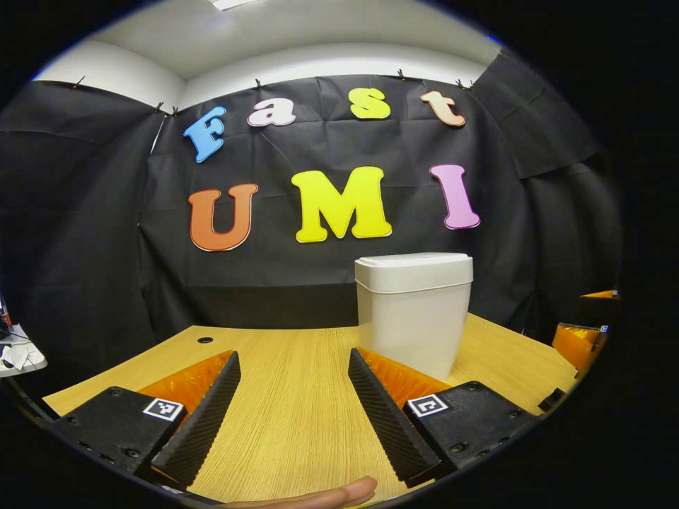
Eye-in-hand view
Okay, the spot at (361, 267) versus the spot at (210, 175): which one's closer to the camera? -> The spot at (361, 267)
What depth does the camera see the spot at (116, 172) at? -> 0.518 m
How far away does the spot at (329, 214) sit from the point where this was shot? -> 0.793 m
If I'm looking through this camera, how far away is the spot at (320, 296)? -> 0.753 m
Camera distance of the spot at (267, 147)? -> 0.806 m
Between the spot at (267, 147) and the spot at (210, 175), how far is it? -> 0.271 m
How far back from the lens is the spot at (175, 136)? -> 0.738 m
